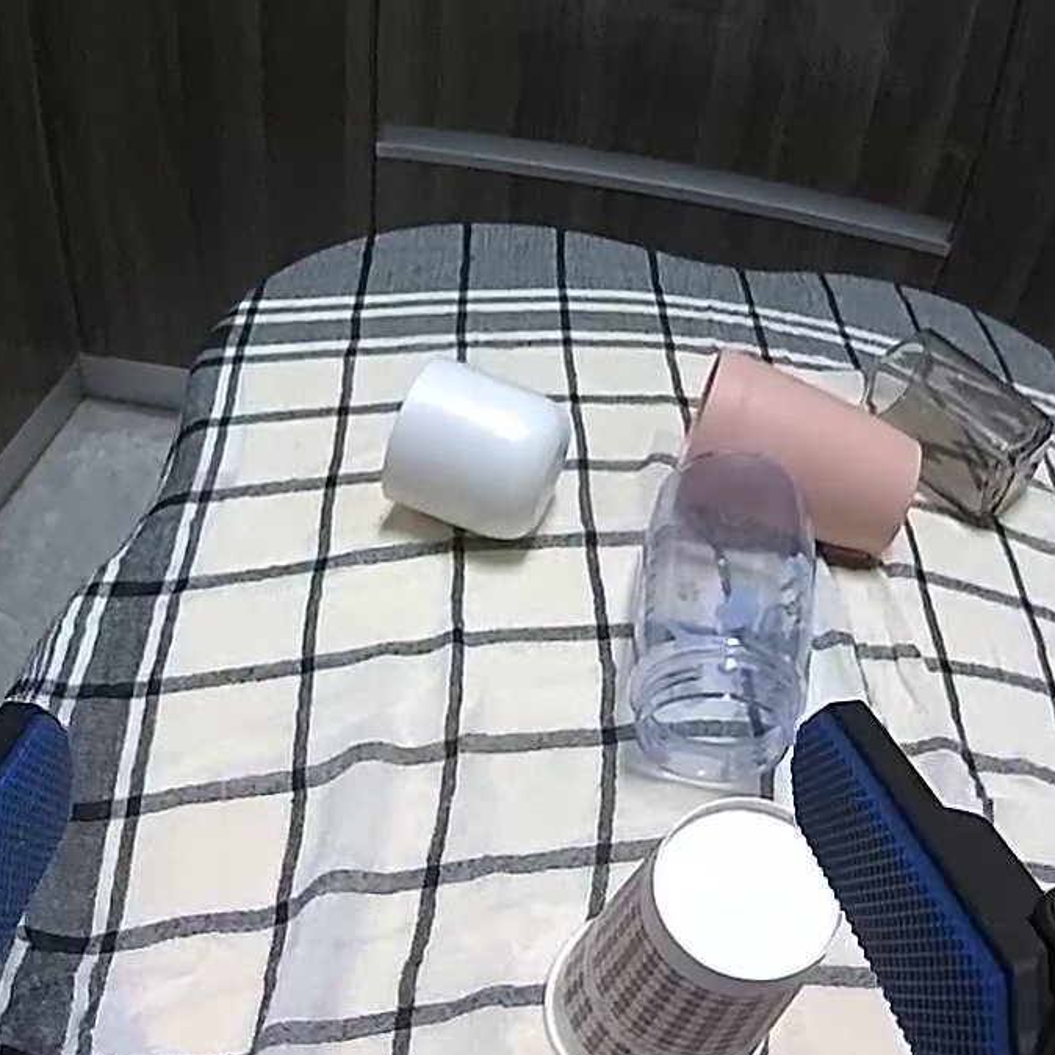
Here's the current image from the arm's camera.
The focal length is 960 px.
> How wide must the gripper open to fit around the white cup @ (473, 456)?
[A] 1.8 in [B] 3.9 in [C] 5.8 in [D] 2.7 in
D
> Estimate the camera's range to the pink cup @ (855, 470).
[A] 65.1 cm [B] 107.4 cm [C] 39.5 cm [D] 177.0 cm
C
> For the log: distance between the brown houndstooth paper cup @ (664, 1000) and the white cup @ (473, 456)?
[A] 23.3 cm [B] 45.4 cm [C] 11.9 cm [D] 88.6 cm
A
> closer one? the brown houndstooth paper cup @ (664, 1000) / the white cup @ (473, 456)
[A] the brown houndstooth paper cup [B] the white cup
A
